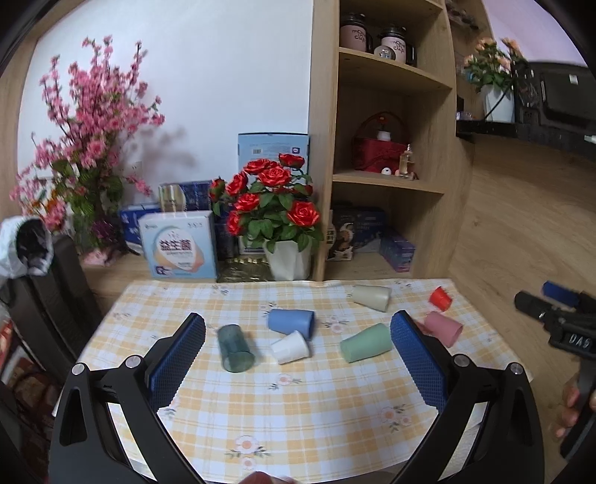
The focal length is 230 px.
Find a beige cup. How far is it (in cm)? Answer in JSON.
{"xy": [373, 297], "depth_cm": 61.4}
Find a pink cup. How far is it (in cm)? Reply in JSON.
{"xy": [443, 328], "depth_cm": 47.7}
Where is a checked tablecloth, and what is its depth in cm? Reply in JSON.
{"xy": [298, 410], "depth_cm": 35.1}
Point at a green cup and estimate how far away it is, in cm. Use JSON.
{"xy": [366, 343], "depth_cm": 44.8}
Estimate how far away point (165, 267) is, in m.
0.747
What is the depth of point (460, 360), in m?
0.063
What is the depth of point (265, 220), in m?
0.564
